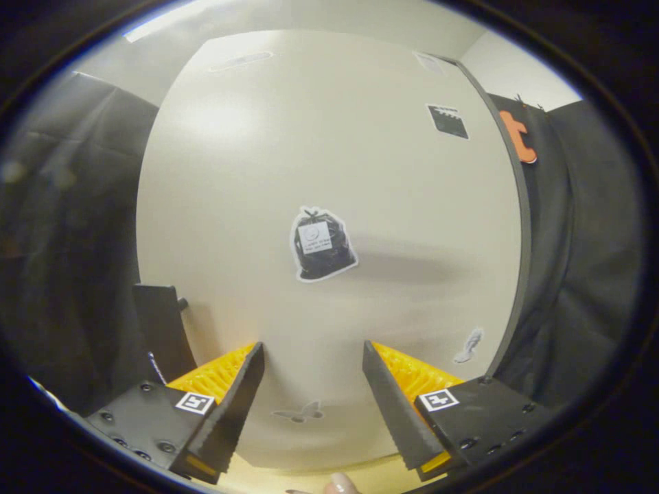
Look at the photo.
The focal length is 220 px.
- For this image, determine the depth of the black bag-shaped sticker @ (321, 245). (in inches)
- About 5.2 in.
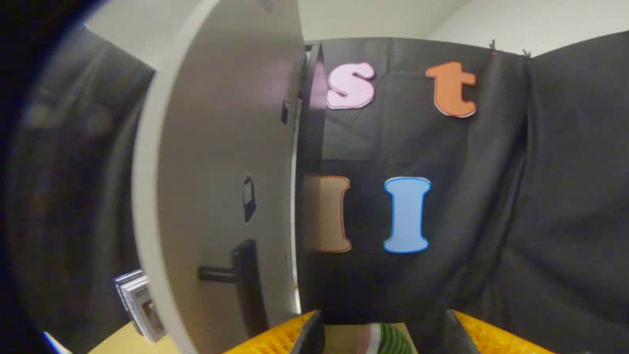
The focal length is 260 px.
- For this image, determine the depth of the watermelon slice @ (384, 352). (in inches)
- About 22.4 in.
